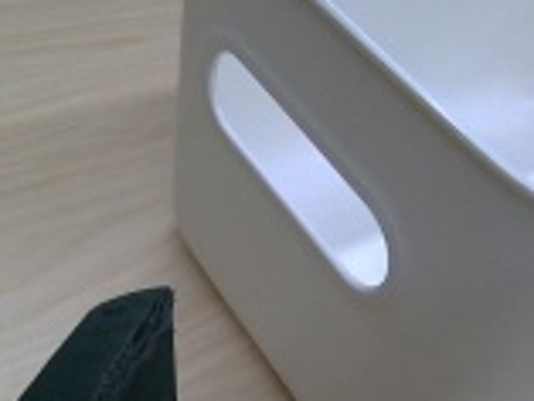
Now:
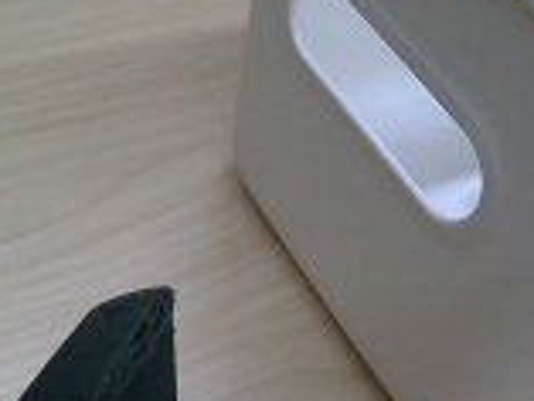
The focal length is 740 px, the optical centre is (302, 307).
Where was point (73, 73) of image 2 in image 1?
[19, 142]
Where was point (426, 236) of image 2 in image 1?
[346, 302]
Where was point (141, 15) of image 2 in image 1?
[86, 80]
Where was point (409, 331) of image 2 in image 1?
[343, 389]
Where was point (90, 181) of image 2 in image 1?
[36, 250]
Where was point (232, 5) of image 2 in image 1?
[177, 64]
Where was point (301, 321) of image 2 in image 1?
[246, 377]
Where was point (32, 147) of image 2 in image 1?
out of view
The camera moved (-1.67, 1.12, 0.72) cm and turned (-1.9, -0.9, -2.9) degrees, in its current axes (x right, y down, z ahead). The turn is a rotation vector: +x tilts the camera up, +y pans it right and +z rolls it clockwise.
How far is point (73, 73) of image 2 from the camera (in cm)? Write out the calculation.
Same point in image 1: (19, 142)
Lens distortion: small
With the camera's turn undone = (19, 142) rotated by (1.9, 0.9, 2.9) degrees = (39, 103)
Parallax in x = 39 - 73 = -34 px
Pixels from centre = 39 - 302 = -263 px
Depth = (focal length × move right - pixels from centre × move ahead) / parallax = (740 × (-1.67) - (-263) × 0.72) / (-34) = (-1235.8 - (-189.36)) / (-34) = -1046.44 / (-34) = 30.8 cm
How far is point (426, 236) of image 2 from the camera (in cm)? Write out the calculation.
Same point in image 1: (346, 302)
Lens distortion: small
With the camera's turn undone = (346, 302) rotated by (1.9, 0.9, 2.9) degrees = (359, 280)
Parallax in x = 359 - 426 = -67 px
Pixels from centre = 359 - 302 = 57 px
Depth = (focal length × move right - pixels from centre × move ahead) / parallax = (740 × (-1.67) - 57 × 0.72) / (-67) = (-1235.8 - 41.04) / (-67) = -1276.84 / (-67) = 19.1 cm
